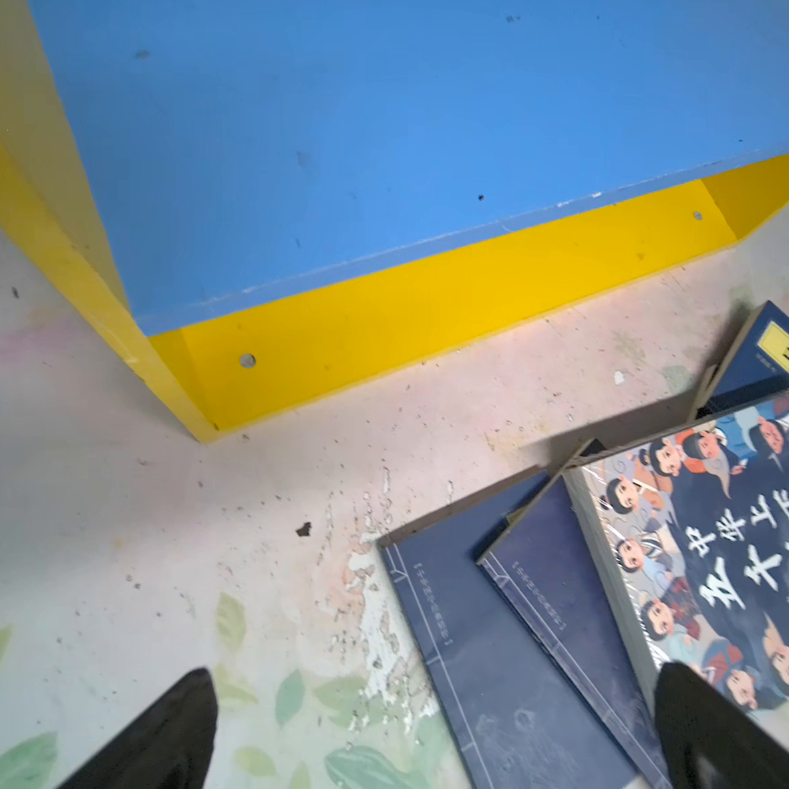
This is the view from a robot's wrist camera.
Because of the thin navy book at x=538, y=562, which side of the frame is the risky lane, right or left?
Right.
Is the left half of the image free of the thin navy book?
Yes.
